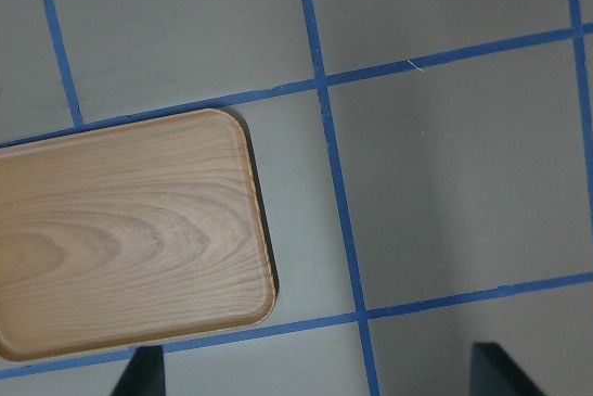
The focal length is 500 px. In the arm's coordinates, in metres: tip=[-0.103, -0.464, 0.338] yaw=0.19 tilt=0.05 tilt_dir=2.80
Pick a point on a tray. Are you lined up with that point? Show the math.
Tray: pixel (115, 229)
Spot straight below the gripper: (304, 202)
Gap right in the picture: about -0.193 m
Gap up in the picture: about -0.024 m
Picture right, in the arm's axes = (cos(yaw), sin(yaw)) = (cos(0.19), sin(0.19)) = (0.982, 0.189)
Picture up, in the arm's axes = (-sin(yaw), cos(yaw)) = (-0.189, 0.982)
Move = gap right * picture right + gap up * picture up = -0.193 * (0.982, 0.189) + (-0.024) * (-0.189, 0.982) = (-0.185, -0.060) m
Goal = tip + move = (-0.103, -0.464) + (-0.185, -0.060) = (-0.288, -0.524) m
Distance to move = sqrt((-0.185)^2 + (-0.060)^2) = 0.194 m
Lined up (within 0.02 m)? 0.194 >= 0.02, so no
